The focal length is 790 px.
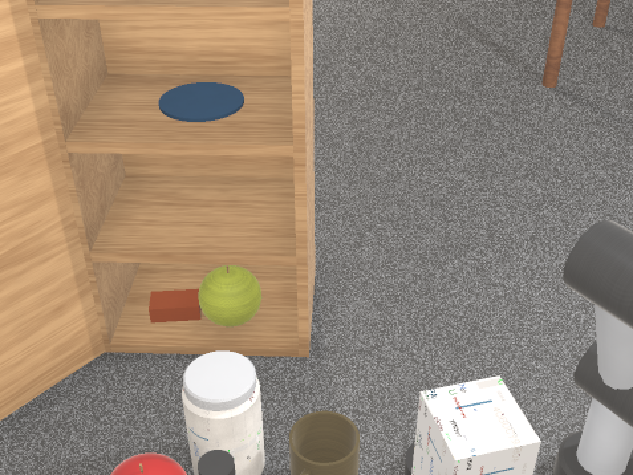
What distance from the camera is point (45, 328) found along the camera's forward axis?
0.853 meters

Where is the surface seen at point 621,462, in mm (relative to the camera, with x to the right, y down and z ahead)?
(287, 211, 732)

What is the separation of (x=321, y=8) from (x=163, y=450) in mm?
1375

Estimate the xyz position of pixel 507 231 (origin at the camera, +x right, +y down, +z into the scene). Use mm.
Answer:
(278, -8, 1147)

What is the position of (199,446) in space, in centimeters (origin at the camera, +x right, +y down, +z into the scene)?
(-11.0, 19.7, 73.8)

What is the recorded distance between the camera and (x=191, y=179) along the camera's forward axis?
0.984 metres

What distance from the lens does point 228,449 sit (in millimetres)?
732

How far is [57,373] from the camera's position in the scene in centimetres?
89.1

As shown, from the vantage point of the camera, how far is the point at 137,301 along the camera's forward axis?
3.284ft

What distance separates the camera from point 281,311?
0.984 m

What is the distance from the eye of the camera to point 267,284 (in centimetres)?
102.8

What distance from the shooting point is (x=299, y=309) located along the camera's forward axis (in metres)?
0.891

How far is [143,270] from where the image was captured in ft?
3.464
